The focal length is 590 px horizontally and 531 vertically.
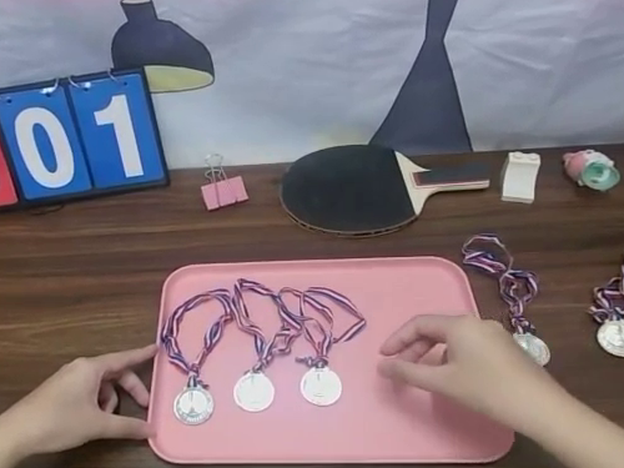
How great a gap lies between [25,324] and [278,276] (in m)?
0.269

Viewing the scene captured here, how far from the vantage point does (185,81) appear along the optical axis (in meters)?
0.656

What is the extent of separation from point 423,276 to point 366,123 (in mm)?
216

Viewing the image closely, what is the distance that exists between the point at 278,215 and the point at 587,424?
0.372 m

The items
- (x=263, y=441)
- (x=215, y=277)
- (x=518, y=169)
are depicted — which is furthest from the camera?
(x=518, y=169)

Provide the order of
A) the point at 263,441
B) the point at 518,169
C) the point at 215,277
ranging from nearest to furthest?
the point at 263,441
the point at 215,277
the point at 518,169

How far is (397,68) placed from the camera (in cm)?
63.9

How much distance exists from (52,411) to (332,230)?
0.356 m

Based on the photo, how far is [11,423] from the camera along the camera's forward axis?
40.2cm

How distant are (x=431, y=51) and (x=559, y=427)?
0.404 m

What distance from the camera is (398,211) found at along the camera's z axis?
672 mm

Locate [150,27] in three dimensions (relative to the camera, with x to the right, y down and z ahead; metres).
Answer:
(-0.167, -0.238, 0.586)

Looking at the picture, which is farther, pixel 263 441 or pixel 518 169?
pixel 518 169

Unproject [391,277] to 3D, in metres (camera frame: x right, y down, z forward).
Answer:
(0.078, 0.049, 0.618)

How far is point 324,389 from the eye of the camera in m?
0.540

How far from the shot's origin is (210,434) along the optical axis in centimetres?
50.8

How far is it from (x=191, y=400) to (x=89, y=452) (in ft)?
0.327

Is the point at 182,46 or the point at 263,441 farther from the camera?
the point at 182,46

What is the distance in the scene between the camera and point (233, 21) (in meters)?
0.591

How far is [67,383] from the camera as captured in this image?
17.49 inches

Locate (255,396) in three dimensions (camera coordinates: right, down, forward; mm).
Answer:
(-52, 162, 529)

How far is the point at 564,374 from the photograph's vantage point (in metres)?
0.563
